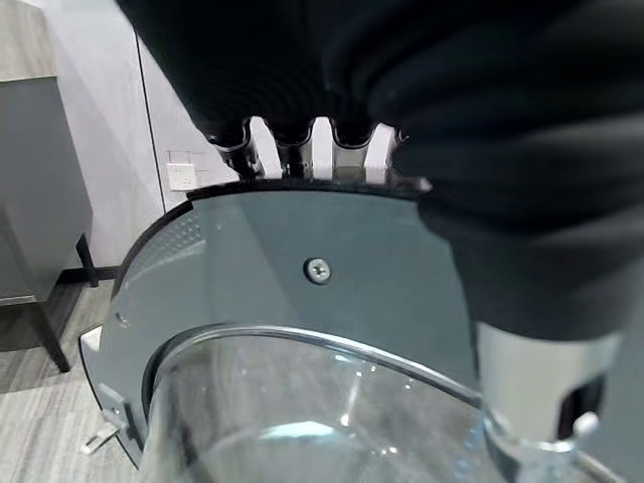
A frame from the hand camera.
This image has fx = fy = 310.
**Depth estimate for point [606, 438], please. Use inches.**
2.6 inches

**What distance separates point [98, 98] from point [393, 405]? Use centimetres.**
103.7 centimetres

